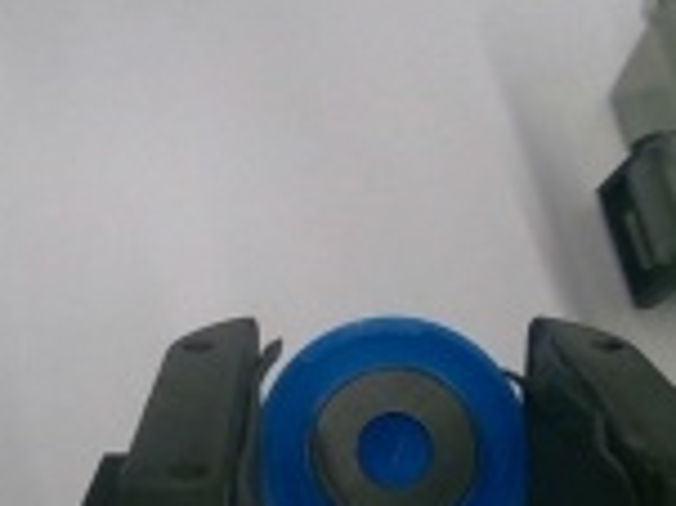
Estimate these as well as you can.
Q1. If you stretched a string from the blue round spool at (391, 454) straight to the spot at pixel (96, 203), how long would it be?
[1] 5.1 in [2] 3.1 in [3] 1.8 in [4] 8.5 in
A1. [1]

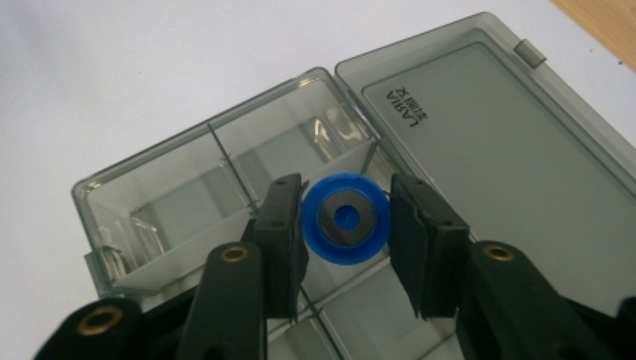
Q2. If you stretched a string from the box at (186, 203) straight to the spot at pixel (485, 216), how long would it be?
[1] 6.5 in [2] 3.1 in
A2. [1]

